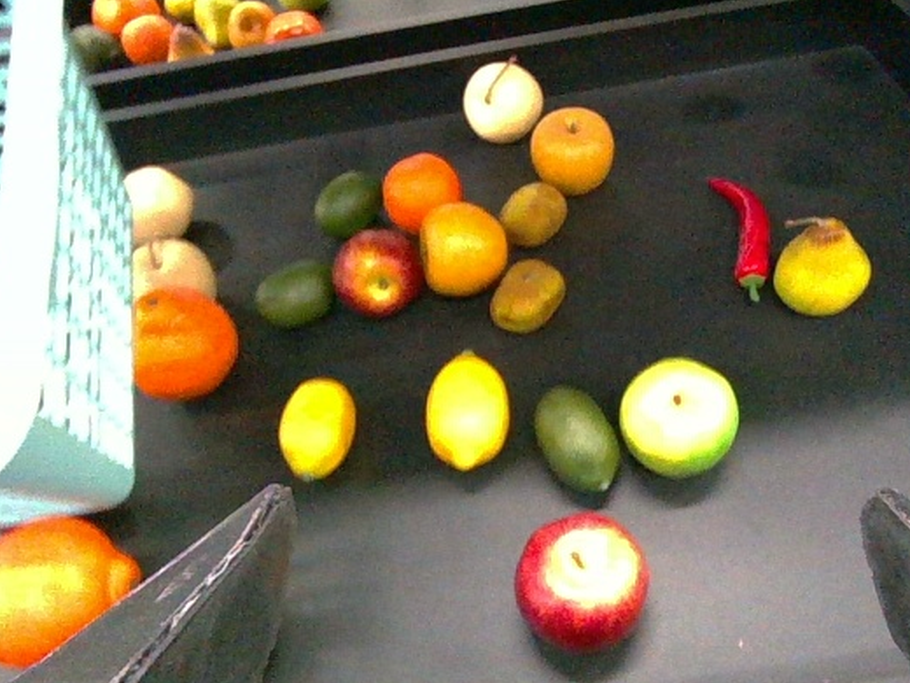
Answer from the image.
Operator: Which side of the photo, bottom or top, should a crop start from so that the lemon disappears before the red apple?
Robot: Top
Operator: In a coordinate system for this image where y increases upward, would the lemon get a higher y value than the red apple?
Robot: Yes
